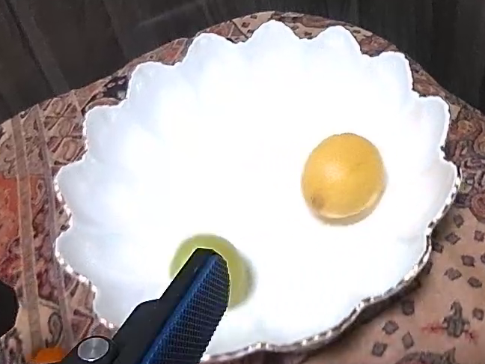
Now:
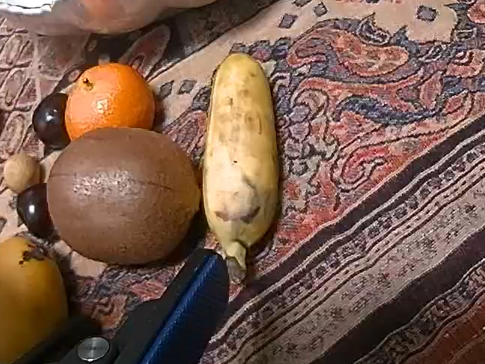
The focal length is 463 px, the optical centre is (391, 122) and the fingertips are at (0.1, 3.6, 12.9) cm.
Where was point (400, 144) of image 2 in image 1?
out of view
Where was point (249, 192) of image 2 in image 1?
out of view
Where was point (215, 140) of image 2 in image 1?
out of view
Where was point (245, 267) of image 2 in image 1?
out of view
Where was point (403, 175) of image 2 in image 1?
out of view
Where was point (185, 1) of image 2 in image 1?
[295, 345]
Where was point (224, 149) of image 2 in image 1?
out of view
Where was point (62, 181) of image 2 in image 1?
out of view
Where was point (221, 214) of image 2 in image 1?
out of view
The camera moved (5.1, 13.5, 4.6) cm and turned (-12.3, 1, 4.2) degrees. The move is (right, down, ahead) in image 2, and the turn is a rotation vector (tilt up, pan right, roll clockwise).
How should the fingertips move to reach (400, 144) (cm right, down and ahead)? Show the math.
In image 1: out of view, so can't triangulate
Estimated depth ≈ 19.4 cm
Right of the camera = (x - centre x) * depth / focal length = (400 - 391) * 19.4 / 463 = 0.4 cm
Down from the camera = (y - centre y) * depth / focal length = (144 - 122) * 19.4 / 463 = 0.9 cm
Offset = (right, down, depth) - fingertips = (0.4, 0.9, 19.4) - (0.1, 3.6, 12.9) = (0.3, -2.7, 6.5) cm
Would the fingertips close on that exact spot? no
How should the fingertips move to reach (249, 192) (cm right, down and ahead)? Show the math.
In image 1: out of view, so can't triangulate
Estimated depth ≈ 16.2 cm
Right of the camera ≈ -5.2 cm
Down from the camera ≈ 2.6 cm
Offset = (right, down, depth) - fingertips = (-5.2, 2.6, 16.2) - (0.1, 3.6, 12.9) = (-5.3, -1.0, 3.3) cm
Would the fingertips close on that exact spot? no
